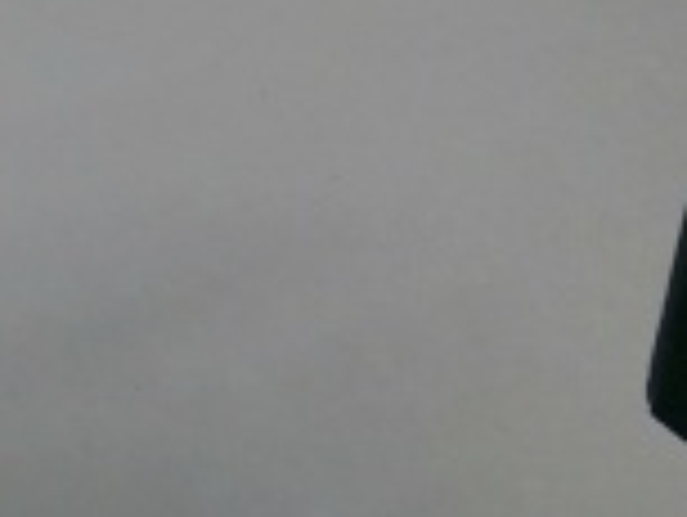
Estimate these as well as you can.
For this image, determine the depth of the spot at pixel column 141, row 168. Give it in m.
0.173 m
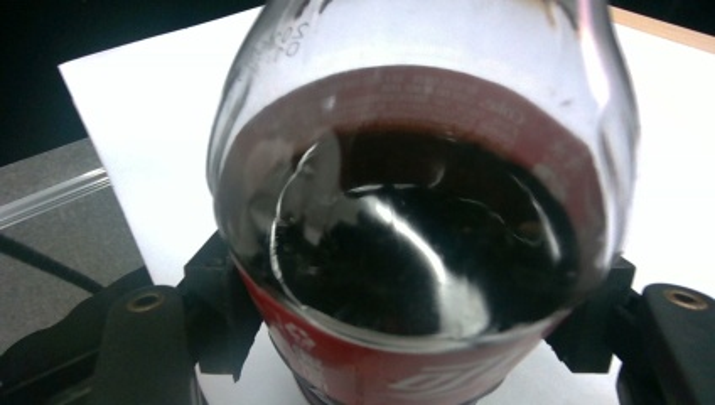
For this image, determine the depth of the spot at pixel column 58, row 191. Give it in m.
1.310 m
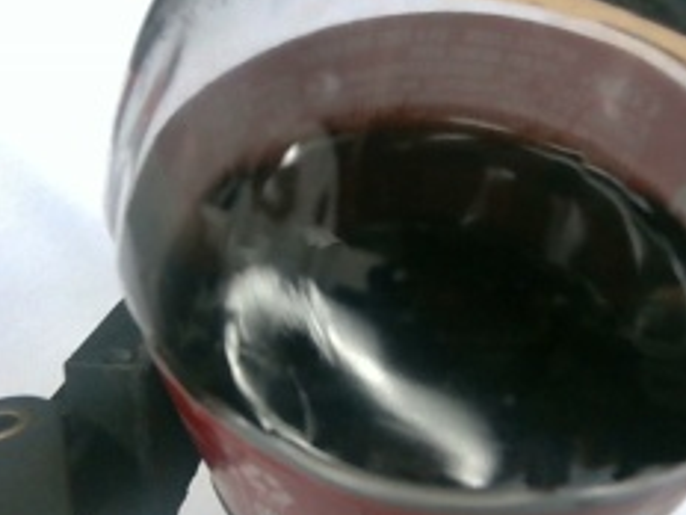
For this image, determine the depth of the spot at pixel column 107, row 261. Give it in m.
0.273 m
